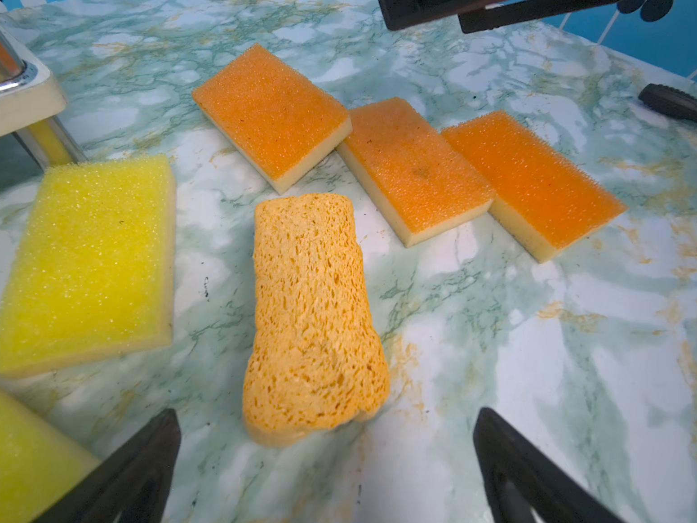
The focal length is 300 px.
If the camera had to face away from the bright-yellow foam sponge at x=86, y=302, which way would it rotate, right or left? Right.
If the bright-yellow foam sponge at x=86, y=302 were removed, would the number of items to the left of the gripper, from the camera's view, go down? Yes.
